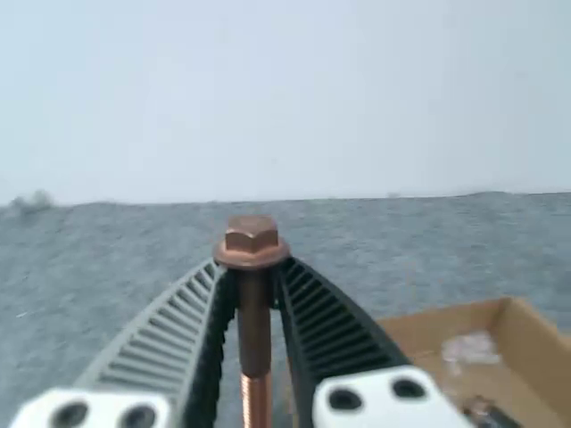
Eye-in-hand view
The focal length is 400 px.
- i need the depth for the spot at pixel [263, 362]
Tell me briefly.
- The spot at pixel [263, 362] sits about 12.9 cm away.
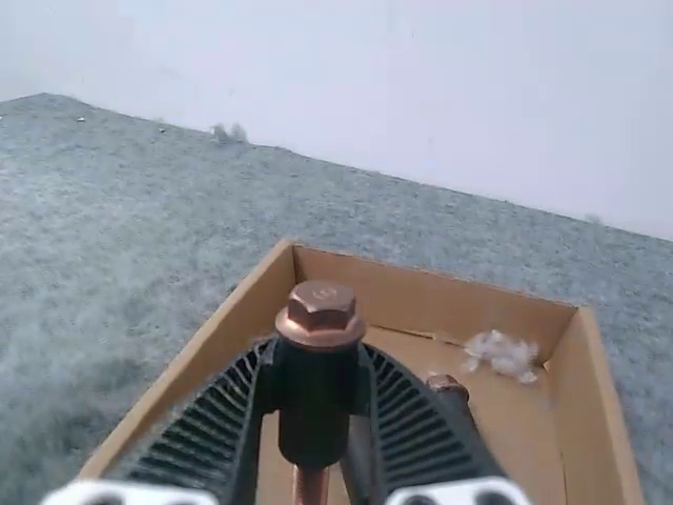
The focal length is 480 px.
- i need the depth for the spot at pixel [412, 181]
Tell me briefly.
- The spot at pixel [412, 181] sits about 40.9 cm away.
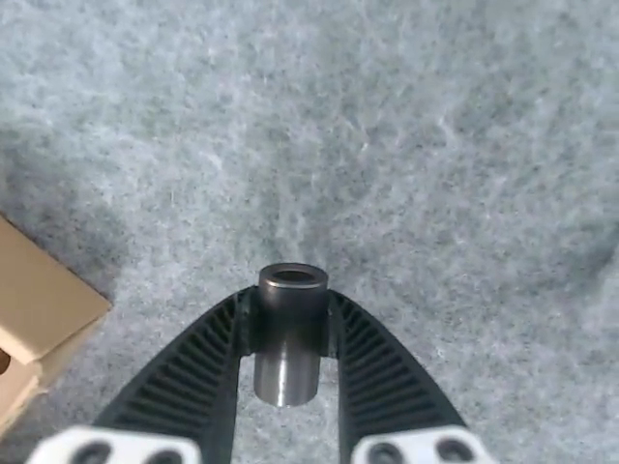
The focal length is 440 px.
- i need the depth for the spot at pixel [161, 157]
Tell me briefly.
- The spot at pixel [161, 157] sits about 13.7 cm away.
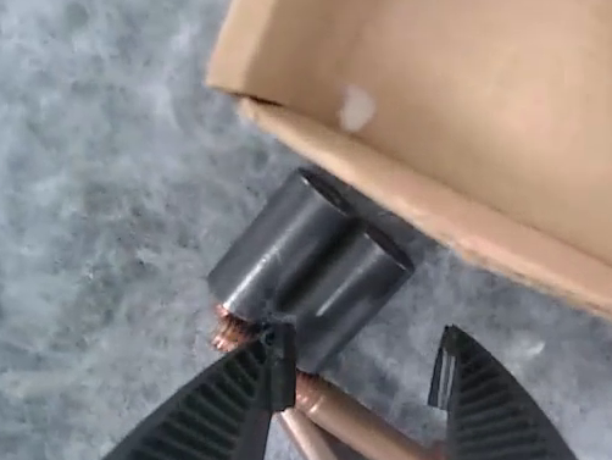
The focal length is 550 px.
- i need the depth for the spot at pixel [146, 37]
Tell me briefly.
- The spot at pixel [146, 37] sits about 14.0 cm away.
